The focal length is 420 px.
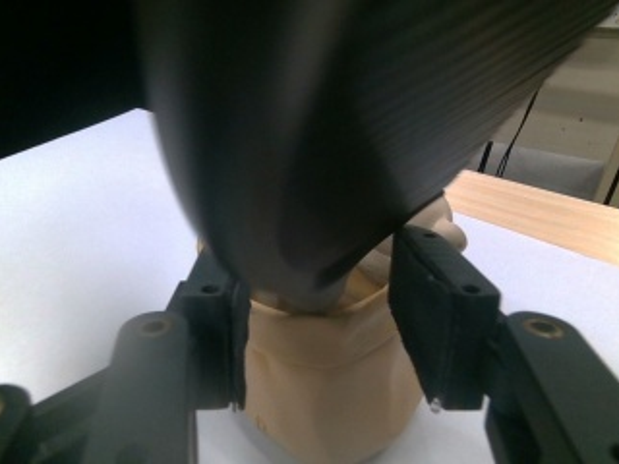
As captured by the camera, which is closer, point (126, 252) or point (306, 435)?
point (306, 435)

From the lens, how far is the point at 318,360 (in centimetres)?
12.0

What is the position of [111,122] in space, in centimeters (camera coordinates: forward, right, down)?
(48.2, -23.5, -12.9)

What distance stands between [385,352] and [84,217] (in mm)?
271

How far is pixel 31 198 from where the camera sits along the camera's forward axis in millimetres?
343

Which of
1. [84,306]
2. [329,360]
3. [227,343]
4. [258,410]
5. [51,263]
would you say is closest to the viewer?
[227,343]

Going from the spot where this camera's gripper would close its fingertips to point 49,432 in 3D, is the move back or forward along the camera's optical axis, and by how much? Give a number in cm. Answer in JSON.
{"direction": "back", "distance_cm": 5.7}

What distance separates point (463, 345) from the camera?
71 mm

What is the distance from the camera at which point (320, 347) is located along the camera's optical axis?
118 millimetres

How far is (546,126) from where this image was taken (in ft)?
4.080

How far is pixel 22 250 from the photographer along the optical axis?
28.0cm

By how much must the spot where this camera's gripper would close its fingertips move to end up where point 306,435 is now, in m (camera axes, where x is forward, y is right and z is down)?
(0.025, -0.003, 0.061)

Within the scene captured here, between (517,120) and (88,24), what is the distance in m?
1.200

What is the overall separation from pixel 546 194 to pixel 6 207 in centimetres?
43.8

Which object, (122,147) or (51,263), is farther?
(122,147)

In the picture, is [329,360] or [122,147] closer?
[329,360]

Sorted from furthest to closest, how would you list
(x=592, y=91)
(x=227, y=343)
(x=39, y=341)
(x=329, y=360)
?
(x=592, y=91) → (x=39, y=341) → (x=329, y=360) → (x=227, y=343)

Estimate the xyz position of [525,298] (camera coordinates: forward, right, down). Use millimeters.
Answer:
(222, 110, 34)

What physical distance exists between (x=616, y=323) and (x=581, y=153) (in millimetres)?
1234

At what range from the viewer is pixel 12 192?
0.354 m

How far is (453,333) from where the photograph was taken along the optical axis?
71mm

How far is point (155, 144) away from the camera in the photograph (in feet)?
1.378

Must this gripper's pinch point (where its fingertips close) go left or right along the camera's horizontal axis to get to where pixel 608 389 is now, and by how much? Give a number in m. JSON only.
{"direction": "right", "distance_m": 0.037}

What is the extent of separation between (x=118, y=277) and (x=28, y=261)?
2.89 inches

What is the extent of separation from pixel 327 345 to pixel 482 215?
24.1cm

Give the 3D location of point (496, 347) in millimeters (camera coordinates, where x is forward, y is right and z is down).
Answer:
(70, 30, 19)

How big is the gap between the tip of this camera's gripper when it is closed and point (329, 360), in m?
0.032
